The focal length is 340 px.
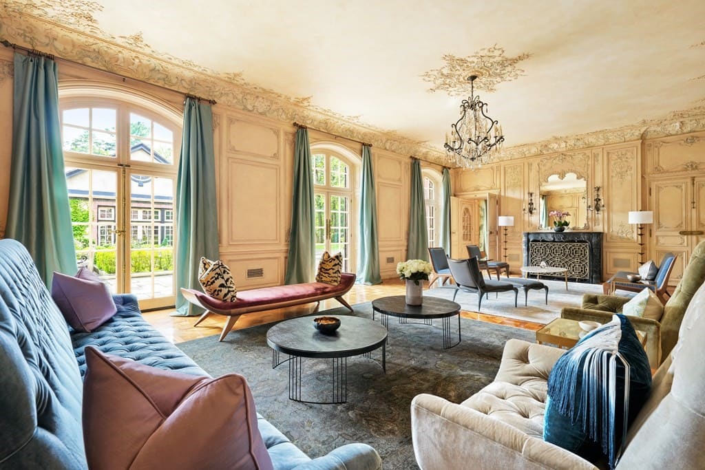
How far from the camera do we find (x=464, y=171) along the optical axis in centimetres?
901

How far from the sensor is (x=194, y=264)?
14.1ft

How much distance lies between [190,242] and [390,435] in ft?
11.6

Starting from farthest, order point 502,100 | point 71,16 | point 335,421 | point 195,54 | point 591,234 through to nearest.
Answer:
1. point 591,234
2. point 502,100
3. point 195,54
4. point 71,16
5. point 335,421

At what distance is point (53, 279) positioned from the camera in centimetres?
221

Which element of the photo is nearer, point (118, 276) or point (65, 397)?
point (65, 397)

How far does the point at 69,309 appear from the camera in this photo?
2184 mm

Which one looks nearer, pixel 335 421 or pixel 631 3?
pixel 335 421

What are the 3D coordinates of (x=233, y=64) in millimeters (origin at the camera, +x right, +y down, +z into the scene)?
(-1423, -2034, 4035)

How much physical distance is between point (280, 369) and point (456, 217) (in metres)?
7.03

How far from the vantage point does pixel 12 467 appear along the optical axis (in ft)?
1.62

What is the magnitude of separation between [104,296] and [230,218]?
2544 millimetres

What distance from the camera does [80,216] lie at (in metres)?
3.82

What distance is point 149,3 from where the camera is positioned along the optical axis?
2.96 meters

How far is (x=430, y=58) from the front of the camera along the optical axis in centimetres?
390

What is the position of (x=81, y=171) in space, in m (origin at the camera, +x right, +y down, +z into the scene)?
(-3.08, -0.73, 3.86)

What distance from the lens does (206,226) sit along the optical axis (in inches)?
175

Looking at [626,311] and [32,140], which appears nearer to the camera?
[626,311]

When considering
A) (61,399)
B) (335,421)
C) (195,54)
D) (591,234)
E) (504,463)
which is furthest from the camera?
(591,234)

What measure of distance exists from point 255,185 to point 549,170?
6.40 meters

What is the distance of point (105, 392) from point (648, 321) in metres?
2.91

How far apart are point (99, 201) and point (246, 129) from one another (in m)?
2.12

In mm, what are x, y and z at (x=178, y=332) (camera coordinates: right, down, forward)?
(-1780, 1001, 3467)
